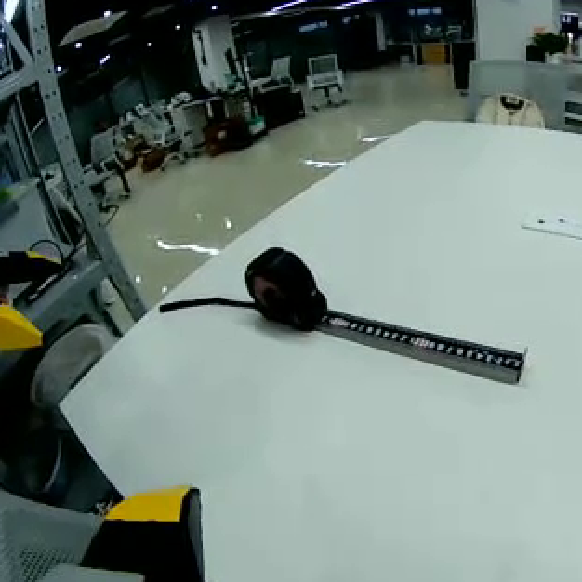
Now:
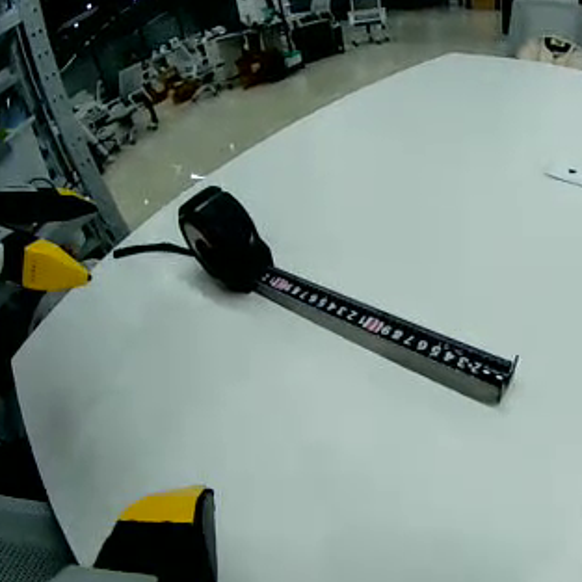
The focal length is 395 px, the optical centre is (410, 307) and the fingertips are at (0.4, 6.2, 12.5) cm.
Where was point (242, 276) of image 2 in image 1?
[308, 318]
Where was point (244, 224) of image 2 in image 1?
[307, 277]
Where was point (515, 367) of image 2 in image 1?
[526, 356]
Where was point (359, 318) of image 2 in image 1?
[410, 340]
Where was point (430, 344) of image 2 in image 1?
[465, 350]
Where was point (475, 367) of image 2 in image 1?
[499, 359]
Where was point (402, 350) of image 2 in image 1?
[445, 357]
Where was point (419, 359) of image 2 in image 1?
[458, 361]
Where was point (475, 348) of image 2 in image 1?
[496, 349]
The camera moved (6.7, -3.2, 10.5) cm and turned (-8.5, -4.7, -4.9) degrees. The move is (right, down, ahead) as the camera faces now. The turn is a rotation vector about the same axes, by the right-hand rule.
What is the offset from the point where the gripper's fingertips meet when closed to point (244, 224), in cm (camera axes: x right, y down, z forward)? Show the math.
In image 1: (307, 277)
Lens distortion: too large to triangulate
Estimated depth ~ 30.4 cm
Right of the camera ~ -13.9 cm
Down from the camera ~ -7.0 cm
From the fingertips = (right, down, depth) - fingertips = (-13.9, -7.0, 30.4) - (0.4, 6.2, 12.5) = (-14.3, -13.2, 17.9) cm
Between the fingers? no
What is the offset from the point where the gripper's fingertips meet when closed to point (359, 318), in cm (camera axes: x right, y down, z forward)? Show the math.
In image 1: (410, 340)
Lens distortion: small
Without the rotation = (410, 340) rotated by (8.5, 4.7, 4.9) degrees = (442, 283)
Disparity in x = 442 - 359 = 83 px
Pixels from centre = 442 - 410 = 32 px
Depth = (focal length * move right - pixels from centre * move ahead) / disparity = (395 * 6.7 - 32 * 10.5) / 83 = (2646.5 - 336) / 83 = 2310.5 / 83 = 27.8 cm
Right of the camera = (x - centre x) * depth / focal length = (359 - 410) * 27.8 / 395 = -3.6 cm
Down from the camera = (y - centre y) * depth / focal length = (318 - 307) * 27.8 / 395 = 0.8 cm
From the fingertips = (right, down, depth) - fingertips = (-3.6, 0.8, 27.8) - (0.4, 6.2, 12.5) = (-4.0, -5.4, 15.3) cm
Between the fingers? no
